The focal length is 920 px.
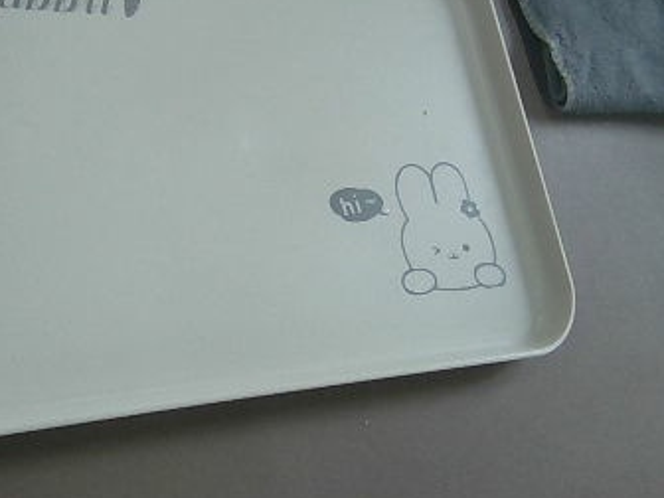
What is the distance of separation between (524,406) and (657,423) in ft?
0.27

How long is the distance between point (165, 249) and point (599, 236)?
23.6 centimetres

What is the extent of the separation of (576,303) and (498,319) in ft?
0.17

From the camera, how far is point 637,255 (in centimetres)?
48.8

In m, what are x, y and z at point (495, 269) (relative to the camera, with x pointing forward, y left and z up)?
(0.435, -0.075, -0.010)

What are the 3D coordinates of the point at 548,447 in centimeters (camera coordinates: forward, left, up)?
(42.0, -9.6, -8.8)

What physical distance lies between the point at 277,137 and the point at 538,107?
0.525 feet

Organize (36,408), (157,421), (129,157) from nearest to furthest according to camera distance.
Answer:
(36,408), (157,421), (129,157)

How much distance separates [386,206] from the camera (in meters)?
0.41

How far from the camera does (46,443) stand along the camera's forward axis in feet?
1.01

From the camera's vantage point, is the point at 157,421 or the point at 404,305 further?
the point at 404,305

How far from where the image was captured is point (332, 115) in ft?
1.36

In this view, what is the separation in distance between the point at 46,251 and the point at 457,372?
0.608 feet

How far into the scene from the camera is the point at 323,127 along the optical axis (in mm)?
411

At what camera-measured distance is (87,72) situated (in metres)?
0.36

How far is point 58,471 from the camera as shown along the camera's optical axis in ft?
1.01

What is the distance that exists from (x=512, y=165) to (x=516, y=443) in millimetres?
137

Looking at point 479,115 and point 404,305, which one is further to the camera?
point 479,115

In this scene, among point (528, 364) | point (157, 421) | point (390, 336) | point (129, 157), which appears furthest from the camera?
point (528, 364)

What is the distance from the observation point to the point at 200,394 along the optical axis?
13.36 inches

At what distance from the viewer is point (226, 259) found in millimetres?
365

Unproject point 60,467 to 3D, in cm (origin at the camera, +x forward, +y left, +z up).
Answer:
(30.9, 9.3, -7.5)

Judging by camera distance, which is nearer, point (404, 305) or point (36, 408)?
point (36, 408)
